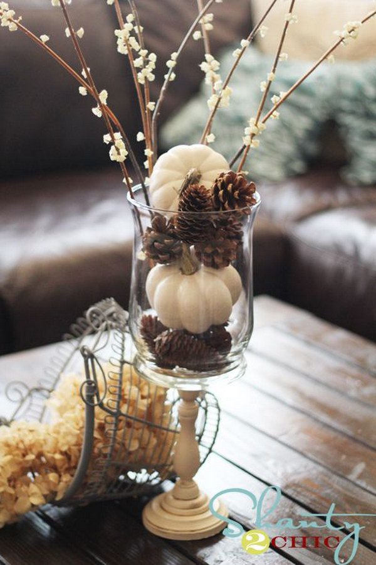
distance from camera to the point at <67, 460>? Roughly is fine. 1.37 meters, roughly.
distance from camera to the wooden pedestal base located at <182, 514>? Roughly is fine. 1.40 meters, roughly.
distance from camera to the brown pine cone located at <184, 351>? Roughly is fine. 1.30 meters, roughly.
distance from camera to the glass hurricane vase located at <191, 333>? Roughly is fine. 1.30 meters, roughly.
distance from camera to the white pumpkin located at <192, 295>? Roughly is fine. 1.28 meters, roughly.
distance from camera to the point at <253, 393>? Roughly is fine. 1.72 meters, roughly.
